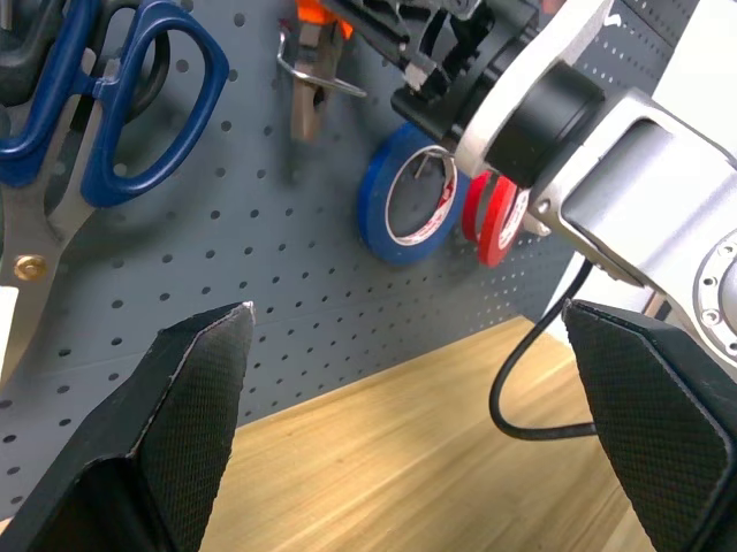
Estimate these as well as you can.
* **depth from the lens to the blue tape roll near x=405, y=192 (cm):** 33.0
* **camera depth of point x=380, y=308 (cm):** 39.1
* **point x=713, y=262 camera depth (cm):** 14.5
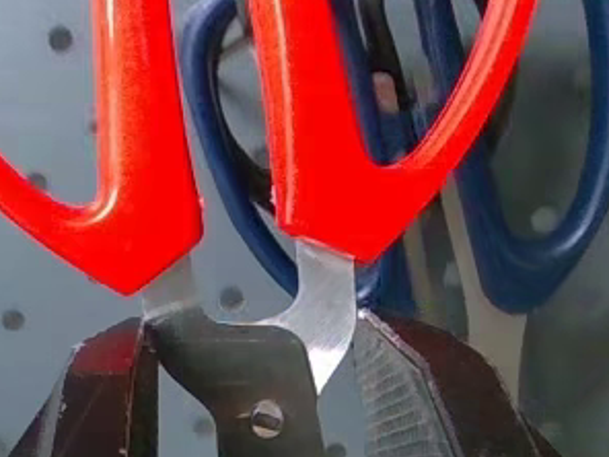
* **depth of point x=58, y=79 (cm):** 19.6
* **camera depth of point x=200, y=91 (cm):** 17.1
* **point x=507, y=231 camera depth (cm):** 17.5
